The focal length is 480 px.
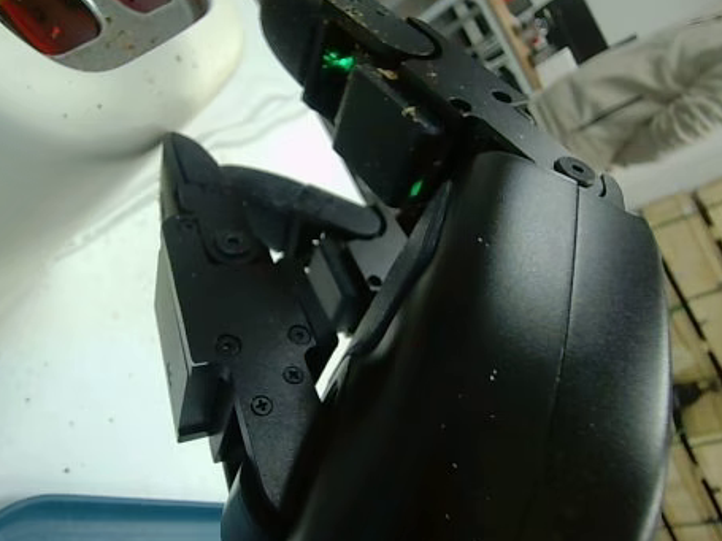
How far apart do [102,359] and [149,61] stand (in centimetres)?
17.5

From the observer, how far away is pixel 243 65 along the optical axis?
45.5 centimetres

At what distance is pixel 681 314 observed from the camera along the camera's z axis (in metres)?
2.662

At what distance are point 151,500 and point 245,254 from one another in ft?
0.633

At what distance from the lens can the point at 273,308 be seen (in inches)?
3.15

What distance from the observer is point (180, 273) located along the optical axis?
0.079 meters

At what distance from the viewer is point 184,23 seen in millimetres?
150

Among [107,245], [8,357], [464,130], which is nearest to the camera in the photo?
[464,130]

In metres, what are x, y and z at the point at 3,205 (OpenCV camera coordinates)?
(-0.086, -0.016, 0.109)

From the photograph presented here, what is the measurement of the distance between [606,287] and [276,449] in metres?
0.051

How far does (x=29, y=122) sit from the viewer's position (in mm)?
92

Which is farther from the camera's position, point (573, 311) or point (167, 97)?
point (167, 97)

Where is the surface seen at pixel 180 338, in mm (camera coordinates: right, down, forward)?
(-29, 11, 74)

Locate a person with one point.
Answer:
(686, 75)

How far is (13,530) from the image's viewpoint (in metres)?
0.181

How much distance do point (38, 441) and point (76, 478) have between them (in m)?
0.024

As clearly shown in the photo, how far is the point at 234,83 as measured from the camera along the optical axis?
0.431 m

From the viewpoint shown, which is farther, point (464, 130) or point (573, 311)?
point (464, 130)
